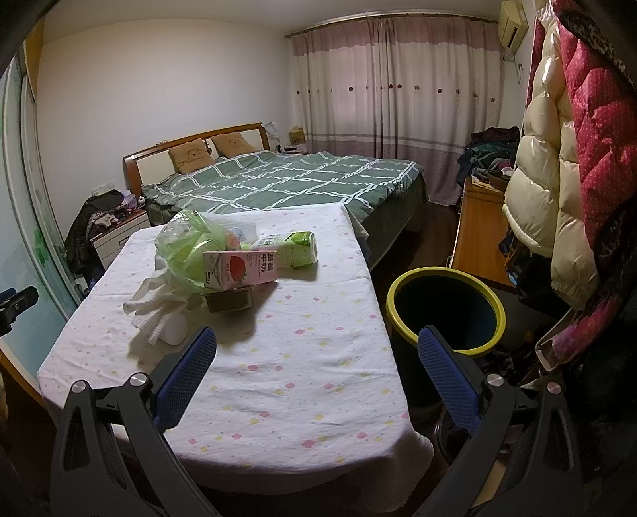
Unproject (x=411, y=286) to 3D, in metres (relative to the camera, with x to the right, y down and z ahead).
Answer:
(0.199, 0.056, 0.482)

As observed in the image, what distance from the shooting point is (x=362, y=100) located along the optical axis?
2.69 metres

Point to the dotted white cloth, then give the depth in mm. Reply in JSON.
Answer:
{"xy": [311, 358], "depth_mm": 272}

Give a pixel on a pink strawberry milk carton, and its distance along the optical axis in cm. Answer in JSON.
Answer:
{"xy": [241, 271], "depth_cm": 32.0}

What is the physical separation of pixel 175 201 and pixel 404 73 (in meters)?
2.88

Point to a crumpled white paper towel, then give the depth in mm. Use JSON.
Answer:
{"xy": [153, 302], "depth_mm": 273}

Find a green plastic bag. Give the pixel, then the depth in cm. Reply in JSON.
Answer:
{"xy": [186, 247], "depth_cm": 30.2}

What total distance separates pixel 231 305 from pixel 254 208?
1017 mm

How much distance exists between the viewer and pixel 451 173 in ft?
8.16

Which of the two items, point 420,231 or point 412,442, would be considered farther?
point 420,231

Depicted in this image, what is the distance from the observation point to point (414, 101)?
233.6 centimetres

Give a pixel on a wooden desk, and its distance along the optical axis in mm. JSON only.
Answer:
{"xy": [475, 238], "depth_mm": 850}

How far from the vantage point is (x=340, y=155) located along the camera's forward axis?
3219 millimetres

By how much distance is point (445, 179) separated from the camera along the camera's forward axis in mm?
2559

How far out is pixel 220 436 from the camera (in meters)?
0.18

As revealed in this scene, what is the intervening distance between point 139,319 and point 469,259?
0.90 meters

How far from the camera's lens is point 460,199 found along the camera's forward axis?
2540 millimetres

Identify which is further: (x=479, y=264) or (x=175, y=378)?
(x=479, y=264)

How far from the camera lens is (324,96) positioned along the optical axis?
2917mm

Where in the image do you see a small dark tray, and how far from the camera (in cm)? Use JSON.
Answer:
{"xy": [229, 300], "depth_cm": 30.6}

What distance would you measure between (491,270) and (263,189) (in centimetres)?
139.3

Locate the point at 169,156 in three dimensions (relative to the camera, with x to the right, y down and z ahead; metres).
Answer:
(-1.531, -1.076, 2.052)

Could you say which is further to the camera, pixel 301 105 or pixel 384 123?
pixel 301 105
